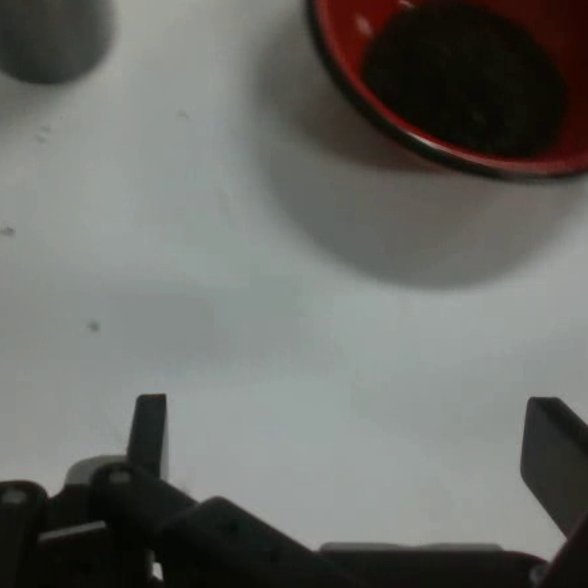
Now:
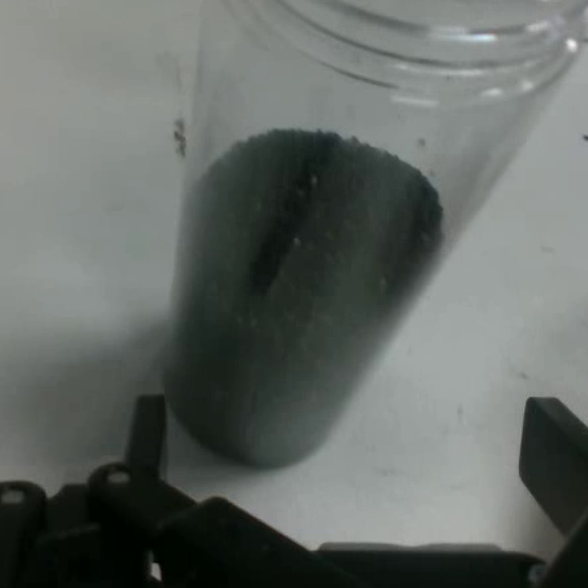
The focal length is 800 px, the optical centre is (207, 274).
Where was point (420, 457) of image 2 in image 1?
[177, 52]
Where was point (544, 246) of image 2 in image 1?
out of view
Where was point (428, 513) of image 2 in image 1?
[188, 85]
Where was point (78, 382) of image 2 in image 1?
out of view
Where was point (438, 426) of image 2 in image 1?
[187, 28]
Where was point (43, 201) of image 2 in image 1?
out of view
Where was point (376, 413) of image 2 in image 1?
[142, 32]
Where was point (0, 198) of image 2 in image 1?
out of view
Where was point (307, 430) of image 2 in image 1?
[81, 46]
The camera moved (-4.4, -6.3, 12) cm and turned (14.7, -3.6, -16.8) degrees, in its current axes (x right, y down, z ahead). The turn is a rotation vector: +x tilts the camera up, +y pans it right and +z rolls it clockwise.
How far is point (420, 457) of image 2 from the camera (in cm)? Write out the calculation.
Same point in image 1: (177, 52)
Lens distortion: small
Corrected for the turn = (177, 52) rotated by (-14.7, 3.6, 16.8) degrees = (261, 268)
Parallax in y = 268 - 457 = -189 px
Pixels from centre = 268 - 274 = -6 px
Depth = (focal length * move down - pixels from centre * move ahead) / parallax = (800 * (-6.3) - (-6) * 12) / (-189) = (-5040 - (-72)) / (-189) = -4968 / (-189) = 26.3 cm
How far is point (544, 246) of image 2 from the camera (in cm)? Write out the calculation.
Same point in image 1: out of view, so can't triangulate
Depth ~ 32.0 cm
